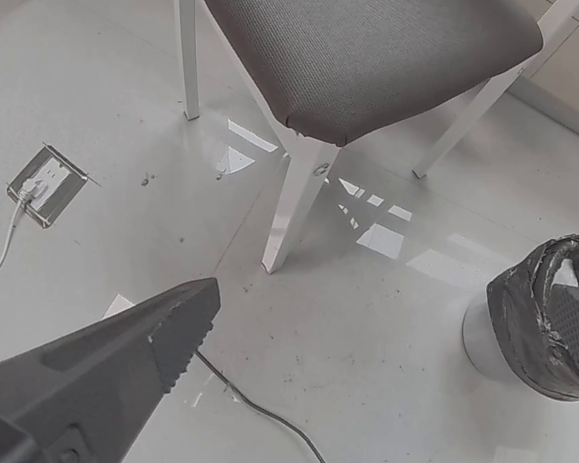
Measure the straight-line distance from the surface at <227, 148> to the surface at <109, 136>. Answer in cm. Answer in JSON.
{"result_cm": 23.4}
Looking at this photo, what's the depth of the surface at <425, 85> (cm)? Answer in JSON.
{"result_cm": 23.6}
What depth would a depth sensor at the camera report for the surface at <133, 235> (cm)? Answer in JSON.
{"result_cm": 61.6}
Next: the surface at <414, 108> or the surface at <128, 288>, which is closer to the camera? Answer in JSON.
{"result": "surface at <414, 108>"}
